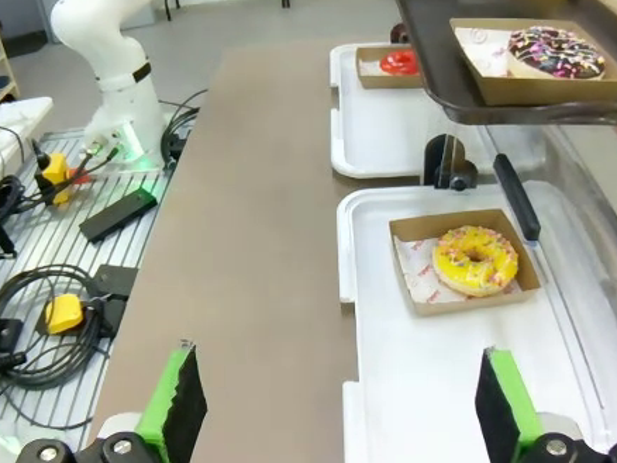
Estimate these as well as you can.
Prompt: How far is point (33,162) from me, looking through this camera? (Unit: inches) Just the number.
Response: 43.1

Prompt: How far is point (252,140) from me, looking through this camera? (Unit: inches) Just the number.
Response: 32.0

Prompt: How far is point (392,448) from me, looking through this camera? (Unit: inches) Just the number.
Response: 16.4

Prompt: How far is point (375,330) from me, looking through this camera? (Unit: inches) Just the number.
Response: 20.2

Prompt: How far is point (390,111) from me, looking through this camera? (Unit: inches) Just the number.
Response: 32.7

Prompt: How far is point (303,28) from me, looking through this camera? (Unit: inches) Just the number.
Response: 128.8

